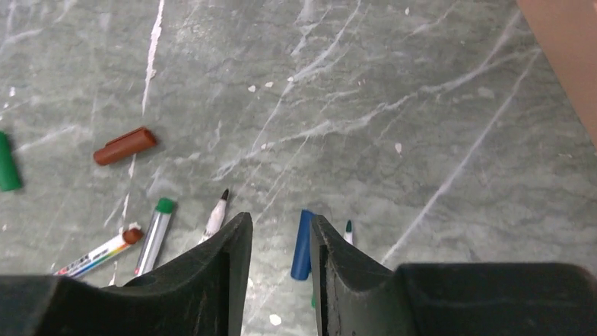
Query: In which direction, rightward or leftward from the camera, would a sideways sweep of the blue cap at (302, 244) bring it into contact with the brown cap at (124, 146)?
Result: Leftward
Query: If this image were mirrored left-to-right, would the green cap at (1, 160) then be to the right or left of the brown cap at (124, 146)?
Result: Right
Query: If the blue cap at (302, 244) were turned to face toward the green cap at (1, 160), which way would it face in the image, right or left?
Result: Left
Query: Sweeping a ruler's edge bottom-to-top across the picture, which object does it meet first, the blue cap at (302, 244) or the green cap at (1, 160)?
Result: The blue cap
